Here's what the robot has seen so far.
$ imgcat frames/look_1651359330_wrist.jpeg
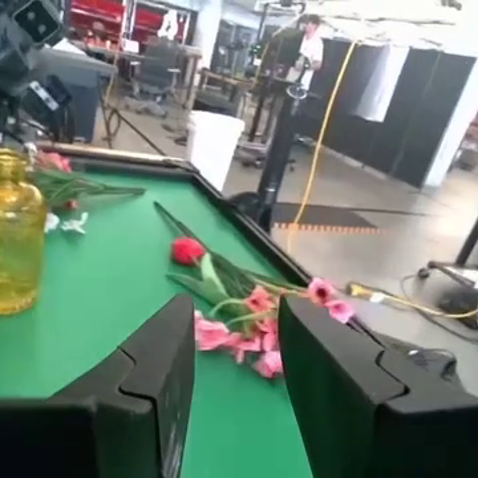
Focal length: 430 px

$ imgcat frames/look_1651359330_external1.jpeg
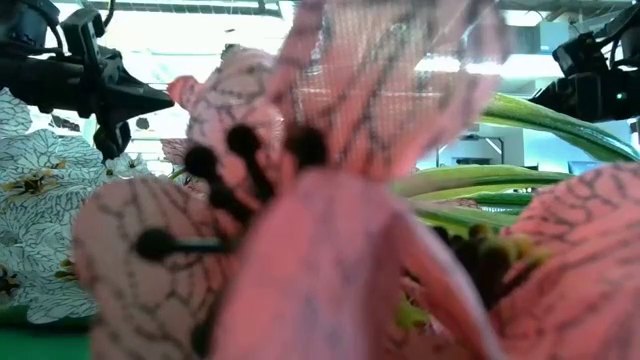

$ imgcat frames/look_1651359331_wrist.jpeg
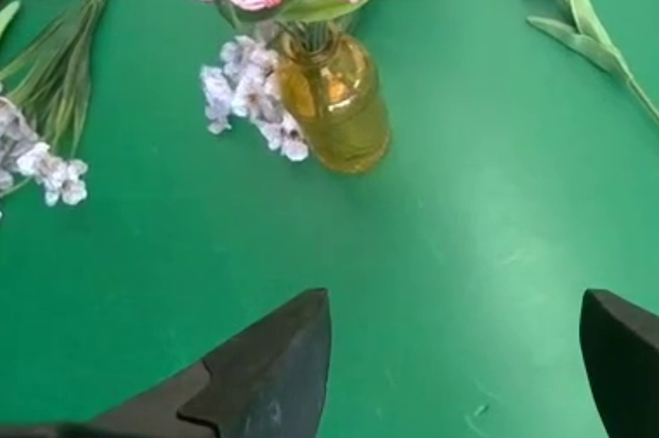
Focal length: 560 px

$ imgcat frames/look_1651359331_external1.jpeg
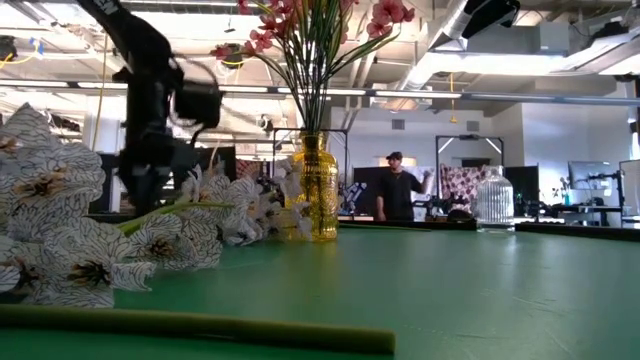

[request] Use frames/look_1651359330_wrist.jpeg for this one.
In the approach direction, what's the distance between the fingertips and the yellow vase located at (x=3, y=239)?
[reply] 20.7 centimeters
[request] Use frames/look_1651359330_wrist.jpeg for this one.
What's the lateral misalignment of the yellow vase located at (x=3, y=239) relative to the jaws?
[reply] 15.7 centimeters to the left
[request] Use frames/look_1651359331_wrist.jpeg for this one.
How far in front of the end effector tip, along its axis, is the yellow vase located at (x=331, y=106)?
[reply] 25.4 centimeters
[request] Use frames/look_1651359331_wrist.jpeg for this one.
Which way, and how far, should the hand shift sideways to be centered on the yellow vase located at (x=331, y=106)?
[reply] 5.7 centimeters to the left
